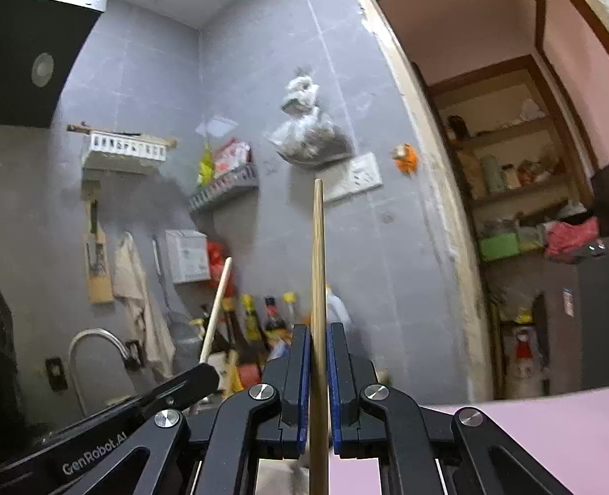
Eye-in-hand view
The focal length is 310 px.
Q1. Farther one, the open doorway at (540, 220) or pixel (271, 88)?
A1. The open doorway at (540, 220) is farther.

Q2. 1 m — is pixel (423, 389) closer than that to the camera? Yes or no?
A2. yes

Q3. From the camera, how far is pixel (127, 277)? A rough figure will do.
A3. Approximately 0.73 m.

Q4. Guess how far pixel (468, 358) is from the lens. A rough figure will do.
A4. That's 0.61 m.

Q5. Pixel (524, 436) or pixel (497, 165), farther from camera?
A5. Farther: pixel (497, 165)

